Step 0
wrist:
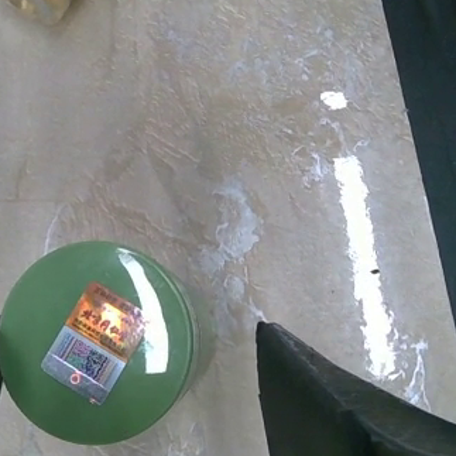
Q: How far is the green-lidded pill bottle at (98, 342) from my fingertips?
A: About 1.8 centimetres.
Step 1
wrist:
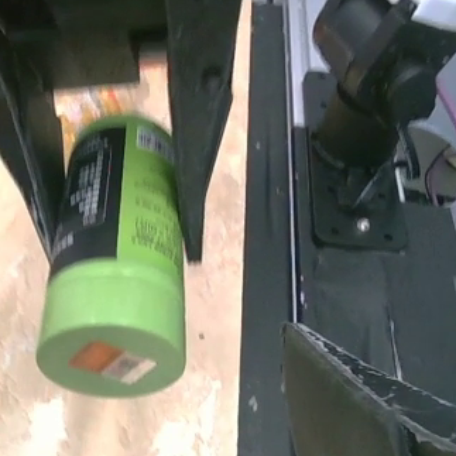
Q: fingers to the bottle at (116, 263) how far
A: About 3.4 centimetres.
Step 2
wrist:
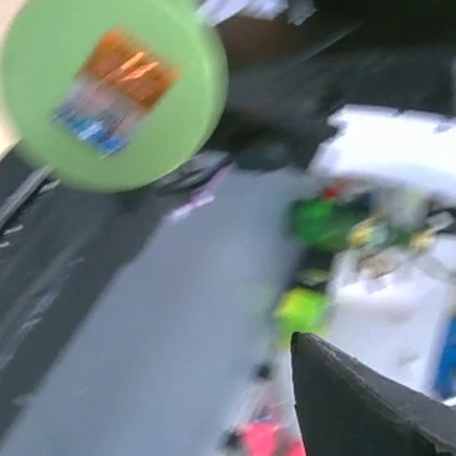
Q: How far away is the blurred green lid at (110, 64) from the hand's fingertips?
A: About 7.0 centimetres.
